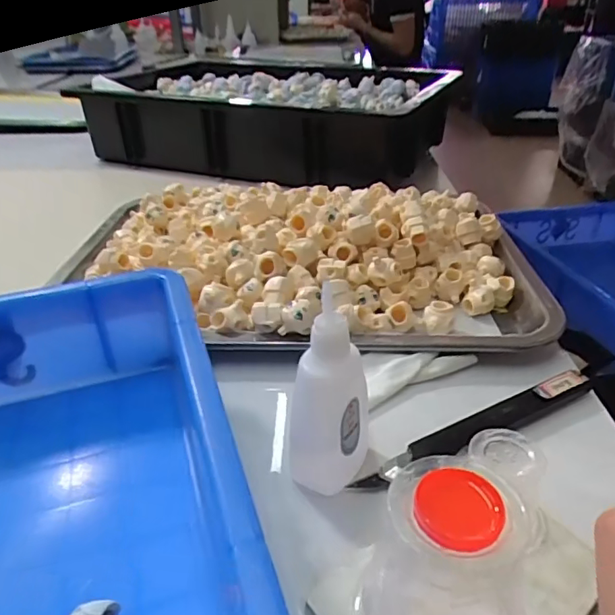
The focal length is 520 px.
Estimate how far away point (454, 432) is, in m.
0.260
